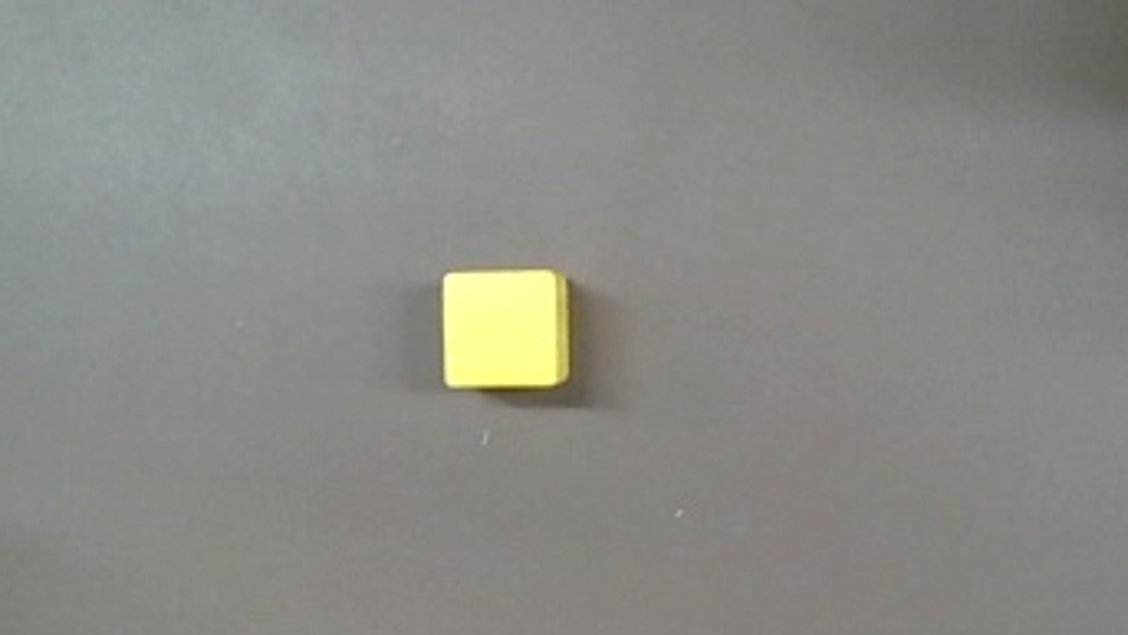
1. What's the yellow block's width?
1: 1.6 cm
2: 0.9 cm
3: 3.0 cm
4: 5.6 cm
4
2. Need depth of the yellow block from the camera.
1: 8.2 cm
2: 55.4 cm
3: 15.5 cm
4: 29.3 cm
2
